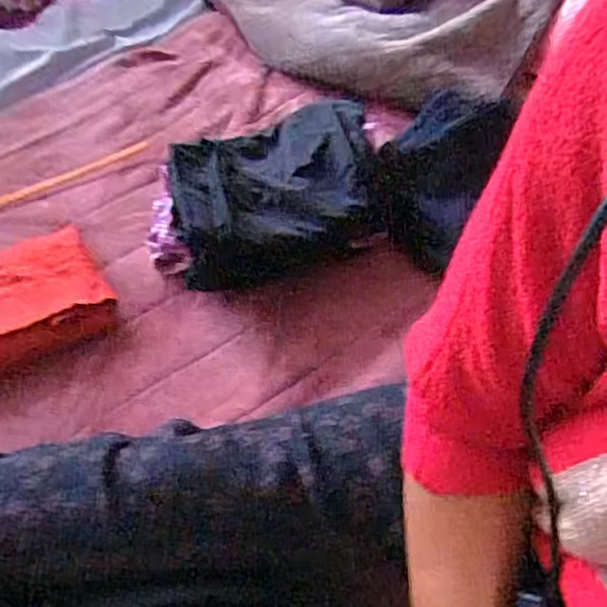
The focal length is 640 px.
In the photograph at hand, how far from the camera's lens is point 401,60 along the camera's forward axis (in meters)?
0.952

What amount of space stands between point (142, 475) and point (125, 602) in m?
0.101

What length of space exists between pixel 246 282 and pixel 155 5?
762mm

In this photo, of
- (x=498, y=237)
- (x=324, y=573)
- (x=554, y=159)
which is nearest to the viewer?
(x=554, y=159)

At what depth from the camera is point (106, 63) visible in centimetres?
110.3

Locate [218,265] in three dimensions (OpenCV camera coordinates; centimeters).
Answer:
(-9.9, -4.3, 75.8)

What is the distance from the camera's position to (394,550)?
472 mm

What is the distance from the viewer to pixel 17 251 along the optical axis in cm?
84.7

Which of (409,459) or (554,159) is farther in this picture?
(409,459)

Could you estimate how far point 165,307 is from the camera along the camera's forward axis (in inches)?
30.41

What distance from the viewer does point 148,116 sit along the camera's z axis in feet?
3.455

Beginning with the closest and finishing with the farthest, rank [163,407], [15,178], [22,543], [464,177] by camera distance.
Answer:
[22,543]
[163,407]
[464,177]
[15,178]

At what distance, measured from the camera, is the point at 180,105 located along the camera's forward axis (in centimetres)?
105.0

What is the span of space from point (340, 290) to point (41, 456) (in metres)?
0.367

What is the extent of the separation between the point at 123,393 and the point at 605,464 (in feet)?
1.840

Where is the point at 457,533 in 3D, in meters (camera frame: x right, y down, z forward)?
(0.089, 0.134, 0.358)

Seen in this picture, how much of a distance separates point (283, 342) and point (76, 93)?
2.037ft

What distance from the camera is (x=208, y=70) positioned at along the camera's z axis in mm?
1074

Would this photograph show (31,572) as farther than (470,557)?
Yes

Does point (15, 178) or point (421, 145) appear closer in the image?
point (421, 145)

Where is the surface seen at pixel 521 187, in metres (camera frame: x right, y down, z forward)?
(0.083, -0.043, 0.244)

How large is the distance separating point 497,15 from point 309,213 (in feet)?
1.488

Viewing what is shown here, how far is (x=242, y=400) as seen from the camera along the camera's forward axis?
70.1 centimetres
